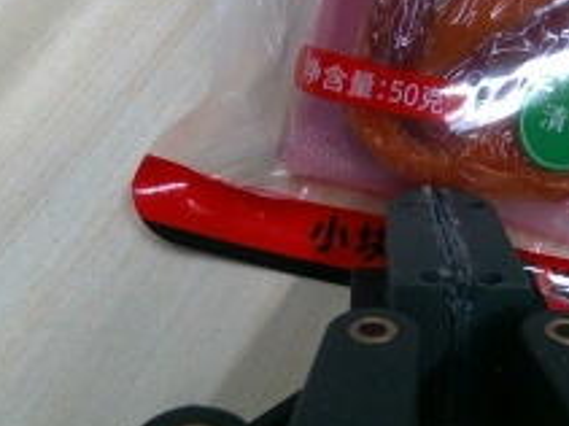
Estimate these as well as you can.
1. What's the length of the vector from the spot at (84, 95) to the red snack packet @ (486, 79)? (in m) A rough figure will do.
0.08 meters.
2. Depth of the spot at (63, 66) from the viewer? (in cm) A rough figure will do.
13 centimeters.
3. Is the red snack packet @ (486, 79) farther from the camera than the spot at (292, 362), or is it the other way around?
The spot at (292, 362).
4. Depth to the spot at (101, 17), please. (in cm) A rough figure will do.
13 centimeters.
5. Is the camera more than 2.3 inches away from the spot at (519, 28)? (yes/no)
Yes.
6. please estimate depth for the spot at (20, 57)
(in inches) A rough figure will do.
5 inches.
